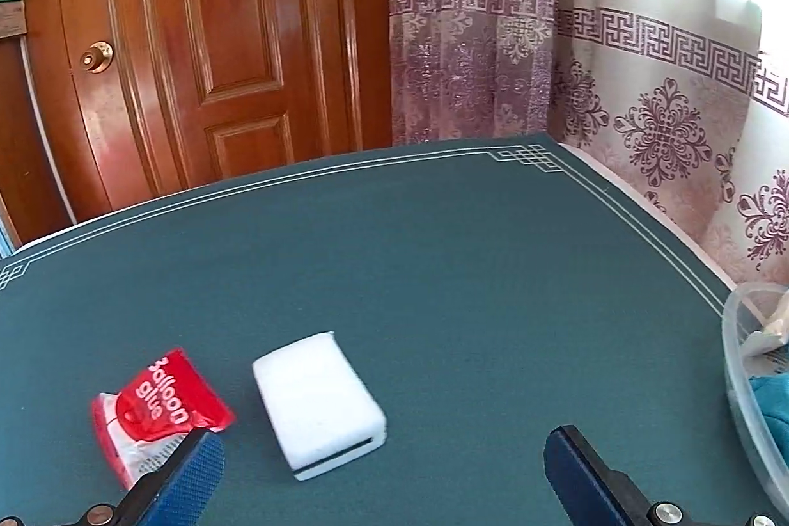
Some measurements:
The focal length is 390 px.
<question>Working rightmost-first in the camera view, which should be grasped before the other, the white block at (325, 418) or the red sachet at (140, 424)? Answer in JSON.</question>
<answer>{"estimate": "the white block"}</answer>
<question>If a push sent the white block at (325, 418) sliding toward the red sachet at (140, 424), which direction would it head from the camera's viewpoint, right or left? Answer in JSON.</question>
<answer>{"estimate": "left"}</answer>
